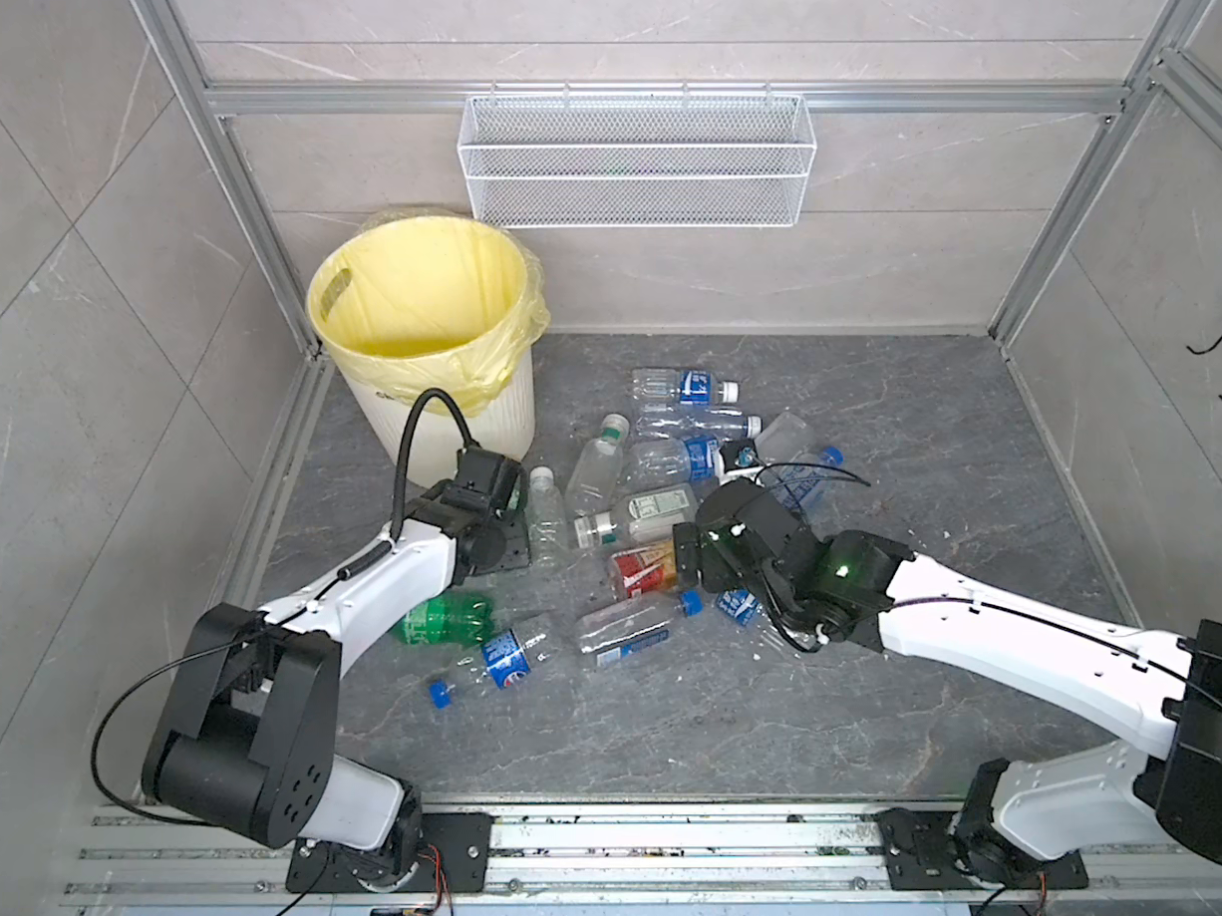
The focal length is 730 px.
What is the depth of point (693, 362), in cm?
120.1
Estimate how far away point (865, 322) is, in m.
1.26
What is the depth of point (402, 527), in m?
0.62
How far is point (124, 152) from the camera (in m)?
0.81
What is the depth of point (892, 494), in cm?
103.4
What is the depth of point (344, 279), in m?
0.94
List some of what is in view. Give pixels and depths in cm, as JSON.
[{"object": "Pepsi bottle blue cap", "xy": [505, 658], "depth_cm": 82.7}, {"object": "white wire mesh basket", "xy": [514, 153], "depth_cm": 98.5}]
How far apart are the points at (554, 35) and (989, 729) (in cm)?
96.6
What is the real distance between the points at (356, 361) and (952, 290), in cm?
94.4
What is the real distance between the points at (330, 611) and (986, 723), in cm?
74.1
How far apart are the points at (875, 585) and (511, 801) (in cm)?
50.7
